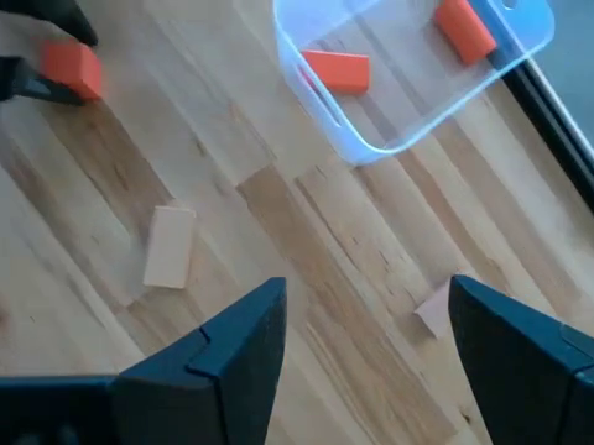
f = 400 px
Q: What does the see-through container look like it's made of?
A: It looks like it's made of translucent plastic.
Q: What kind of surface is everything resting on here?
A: Everything is resting on a wooden surface with a plank pattern in light and darker brown.
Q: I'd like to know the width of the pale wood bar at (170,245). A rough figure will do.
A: approx. 3 cm
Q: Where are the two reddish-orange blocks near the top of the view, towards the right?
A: Inside the clear bluish bin
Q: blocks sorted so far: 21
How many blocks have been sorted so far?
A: So far, 21 blocks have been sorted.
